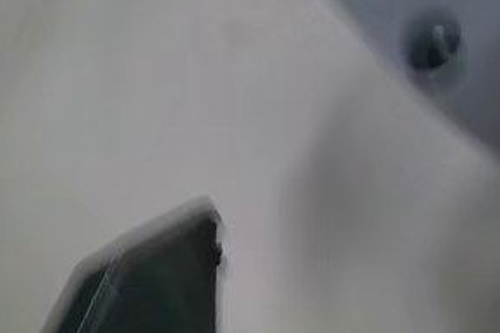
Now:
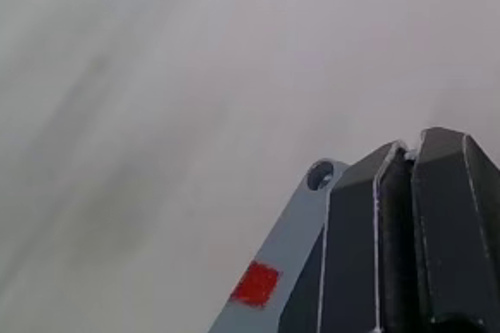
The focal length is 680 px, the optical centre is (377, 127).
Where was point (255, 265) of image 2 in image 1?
on the gripper
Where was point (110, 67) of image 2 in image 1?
out of view
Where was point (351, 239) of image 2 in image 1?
on the gripper
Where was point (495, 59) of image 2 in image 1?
out of view
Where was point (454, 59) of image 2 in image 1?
out of view
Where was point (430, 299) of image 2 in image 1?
on the gripper
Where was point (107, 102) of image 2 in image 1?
out of view
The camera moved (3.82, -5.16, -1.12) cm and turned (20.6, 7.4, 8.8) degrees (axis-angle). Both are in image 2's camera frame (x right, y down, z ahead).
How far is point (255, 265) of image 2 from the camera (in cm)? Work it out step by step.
Same point in image 1: it moves with the camera, so can't triangulate
Depth by eye ≈ 12.0 cm
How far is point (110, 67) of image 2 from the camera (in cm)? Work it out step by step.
Same point in image 1: out of view, so can't triangulate
Depth by eye ≈ 34.5 cm
